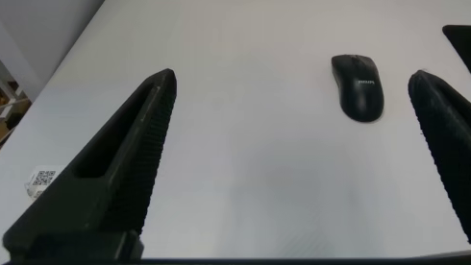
Operator: A puck slides from the mouse horizontally toward the left border of the image. Will it go over the image's central vertical line?
Robot: yes
Operator: Looking at a transparency of this image from the side where it reads correctly, is the mouse to the right or left?
Robot: right
